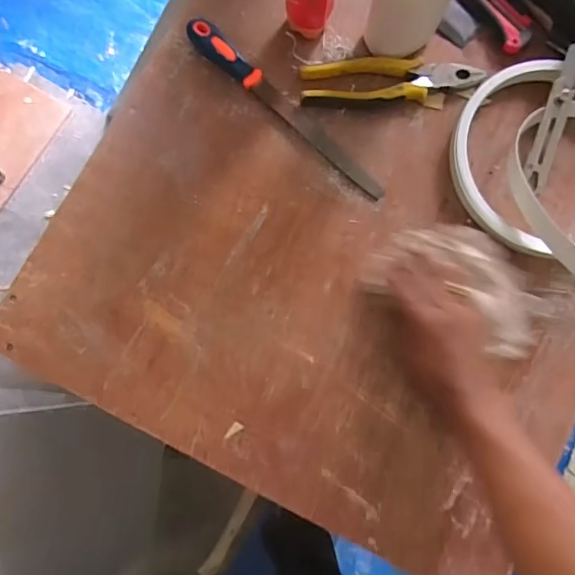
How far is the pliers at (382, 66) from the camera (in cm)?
58.4
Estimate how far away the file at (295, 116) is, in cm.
57.3
